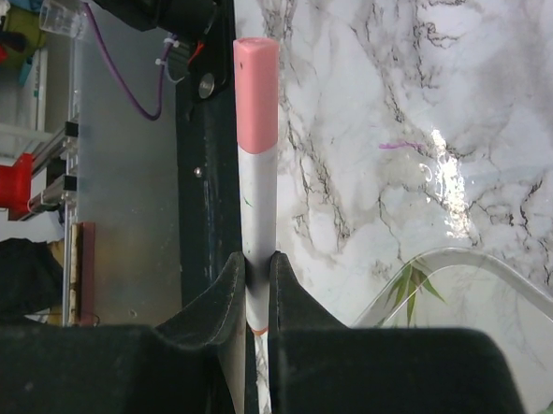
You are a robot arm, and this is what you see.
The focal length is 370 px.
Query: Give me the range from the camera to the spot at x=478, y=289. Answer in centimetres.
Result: 21.5 cm.
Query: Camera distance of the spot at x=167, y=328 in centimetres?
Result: 7.6 cm.
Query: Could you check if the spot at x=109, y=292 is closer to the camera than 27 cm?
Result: No.
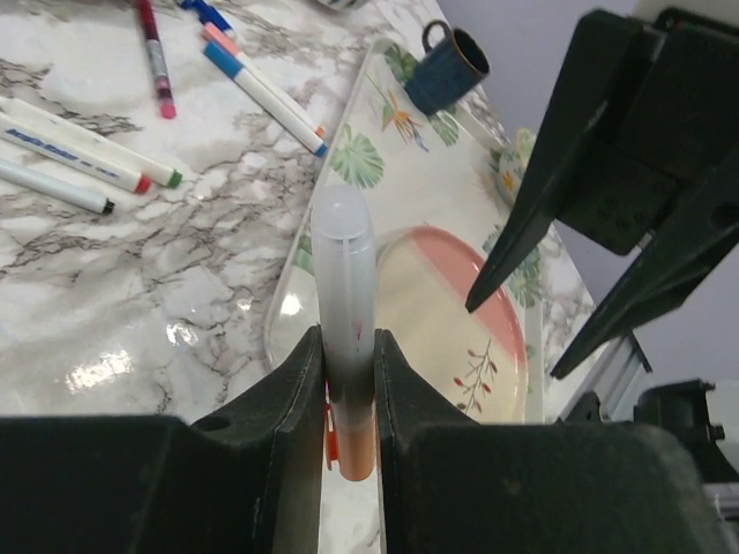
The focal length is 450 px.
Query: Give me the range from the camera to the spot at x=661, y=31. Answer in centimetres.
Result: 16.2 cm.
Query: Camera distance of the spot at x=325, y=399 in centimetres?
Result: 11.6 cm.
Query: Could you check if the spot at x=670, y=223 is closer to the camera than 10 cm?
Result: No.
